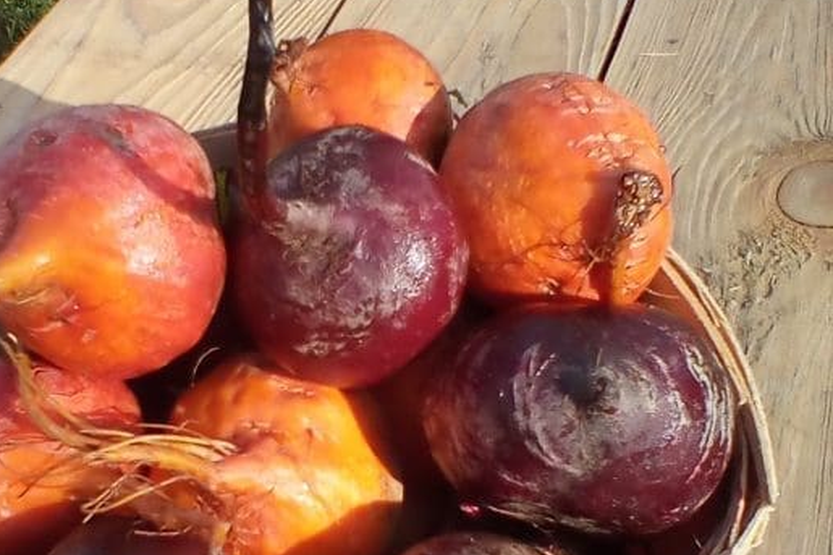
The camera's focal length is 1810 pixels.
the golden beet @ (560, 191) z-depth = 0.590 metres
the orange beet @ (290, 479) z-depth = 0.583 metres
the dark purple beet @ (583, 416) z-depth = 0.562 metres
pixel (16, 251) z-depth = 0.555 metres
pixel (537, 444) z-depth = 0.566 metres
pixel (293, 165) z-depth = 0.577 metres
